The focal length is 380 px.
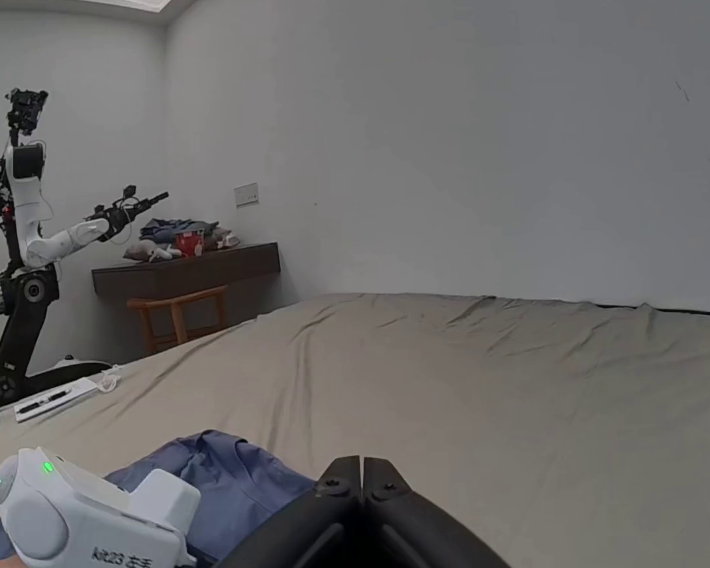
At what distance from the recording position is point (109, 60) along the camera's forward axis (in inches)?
68.04

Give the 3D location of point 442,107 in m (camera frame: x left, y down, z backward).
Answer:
(-0.287, -0.593, -1.148)

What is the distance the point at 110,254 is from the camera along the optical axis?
1.850 metres

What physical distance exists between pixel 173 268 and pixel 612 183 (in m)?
1.481

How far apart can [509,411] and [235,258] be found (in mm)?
1273

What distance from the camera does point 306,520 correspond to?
0.237ft

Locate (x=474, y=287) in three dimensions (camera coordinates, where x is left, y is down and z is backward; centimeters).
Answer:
(-39.6, 0.9, -120.5)

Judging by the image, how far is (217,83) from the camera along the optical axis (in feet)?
5.743

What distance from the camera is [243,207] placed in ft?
5.827

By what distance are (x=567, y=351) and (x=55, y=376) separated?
1.794m

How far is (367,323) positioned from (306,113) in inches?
37.43

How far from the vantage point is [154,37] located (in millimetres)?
1937

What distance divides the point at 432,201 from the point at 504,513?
106.1 cm

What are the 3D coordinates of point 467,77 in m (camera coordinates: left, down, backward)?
(-0.361, -0.678, -1.077)

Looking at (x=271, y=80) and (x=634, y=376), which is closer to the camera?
(x=634, y=376)

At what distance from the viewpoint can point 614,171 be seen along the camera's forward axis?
2.901ft

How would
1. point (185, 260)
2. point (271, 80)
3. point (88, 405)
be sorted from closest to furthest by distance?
point (88, 405), point (185, 260), point (271, 80)

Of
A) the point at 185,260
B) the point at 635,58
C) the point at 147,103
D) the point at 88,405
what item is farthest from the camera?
the point at 147,103

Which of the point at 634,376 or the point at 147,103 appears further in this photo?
the point at 147,103

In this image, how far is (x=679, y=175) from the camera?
0.770 metres

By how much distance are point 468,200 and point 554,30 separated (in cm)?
63.3

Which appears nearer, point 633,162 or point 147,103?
point 633,162

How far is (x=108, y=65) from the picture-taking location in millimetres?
1732
